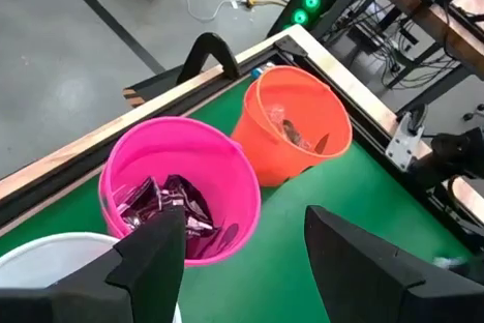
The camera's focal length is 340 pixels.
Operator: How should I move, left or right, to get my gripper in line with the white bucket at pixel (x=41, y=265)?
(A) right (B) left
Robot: (B)
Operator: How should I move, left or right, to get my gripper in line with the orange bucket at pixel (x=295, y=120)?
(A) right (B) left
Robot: (A)
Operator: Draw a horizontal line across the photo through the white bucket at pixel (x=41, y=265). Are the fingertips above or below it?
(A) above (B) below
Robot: (A)
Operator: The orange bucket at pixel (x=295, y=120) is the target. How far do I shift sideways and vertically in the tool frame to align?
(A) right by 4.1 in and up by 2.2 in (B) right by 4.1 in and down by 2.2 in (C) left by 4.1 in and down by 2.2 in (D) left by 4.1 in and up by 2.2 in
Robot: (B)
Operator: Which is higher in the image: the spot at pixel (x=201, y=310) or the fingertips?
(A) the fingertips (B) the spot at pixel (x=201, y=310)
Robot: (A)
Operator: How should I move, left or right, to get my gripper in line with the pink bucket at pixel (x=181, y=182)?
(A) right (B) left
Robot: (B)
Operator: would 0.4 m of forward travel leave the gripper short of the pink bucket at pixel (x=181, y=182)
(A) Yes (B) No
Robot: (B)
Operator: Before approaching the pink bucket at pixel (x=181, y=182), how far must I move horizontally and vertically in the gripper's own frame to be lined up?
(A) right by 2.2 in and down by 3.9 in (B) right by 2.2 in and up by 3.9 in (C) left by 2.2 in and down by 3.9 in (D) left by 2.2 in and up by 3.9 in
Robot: (C)
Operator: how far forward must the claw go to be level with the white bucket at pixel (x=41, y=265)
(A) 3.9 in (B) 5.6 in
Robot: (A)
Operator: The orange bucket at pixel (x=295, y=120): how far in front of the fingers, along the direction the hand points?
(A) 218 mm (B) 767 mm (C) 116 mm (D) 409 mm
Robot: (D)
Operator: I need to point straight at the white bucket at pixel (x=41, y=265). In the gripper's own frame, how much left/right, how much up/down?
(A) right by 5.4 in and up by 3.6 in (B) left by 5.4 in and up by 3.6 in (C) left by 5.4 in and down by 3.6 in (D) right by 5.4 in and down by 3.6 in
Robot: (C)
